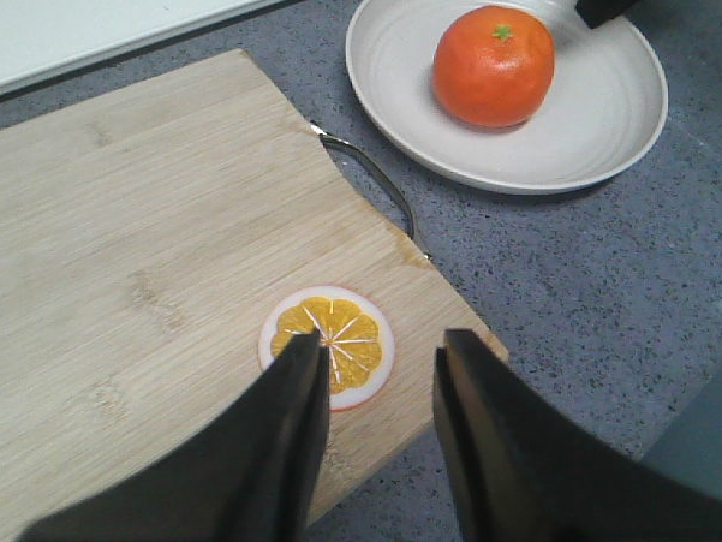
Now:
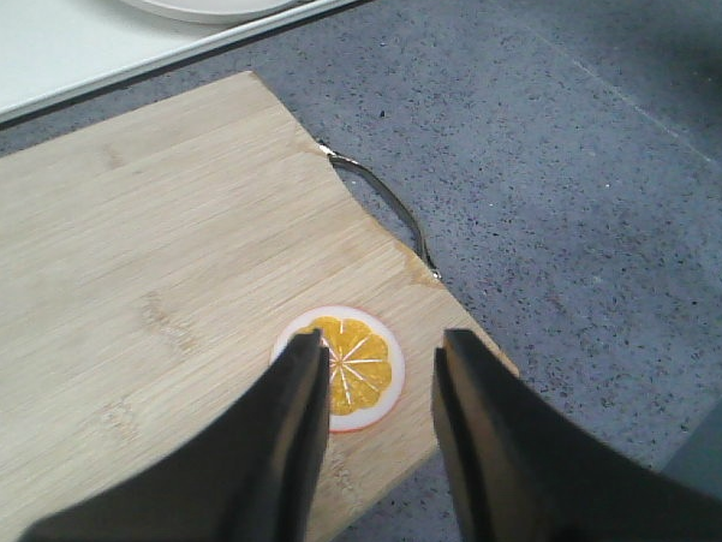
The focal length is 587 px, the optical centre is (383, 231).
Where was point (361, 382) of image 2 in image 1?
[350, 362]
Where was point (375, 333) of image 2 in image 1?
[365, 313]
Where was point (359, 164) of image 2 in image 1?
[351, 144]
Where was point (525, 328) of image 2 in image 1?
[515, 309]
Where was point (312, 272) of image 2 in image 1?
[303, 252]
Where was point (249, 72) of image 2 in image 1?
[239, 50]
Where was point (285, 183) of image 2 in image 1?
[275, 163]
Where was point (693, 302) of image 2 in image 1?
[683, 285]
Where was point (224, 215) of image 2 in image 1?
[213, 195]
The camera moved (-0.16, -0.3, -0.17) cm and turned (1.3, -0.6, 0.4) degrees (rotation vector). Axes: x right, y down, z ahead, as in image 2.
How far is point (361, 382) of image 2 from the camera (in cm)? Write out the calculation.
Same point in image 1: (350, 362)
Lens distortion: small
Without the rotation = (350, 362) rotated by (-1.3, 0.6, -0.4) degrees = (357, 376)
Parallax in y = 376 − 382 = -6 px, too small to triangulate
Depth by eye ≈ 25.1 cm
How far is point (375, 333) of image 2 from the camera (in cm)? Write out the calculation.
Same point in image 1: (365, 313)
Lens distortion: small
Without the rotation = (365, 313) rotated by (-1.3, 0.6, -0.4) degrees = (372, 327)
Parallax in y = 327 − 333 = -6 px, too small to triangulate
Depth by eye ≈ 26.6 cm
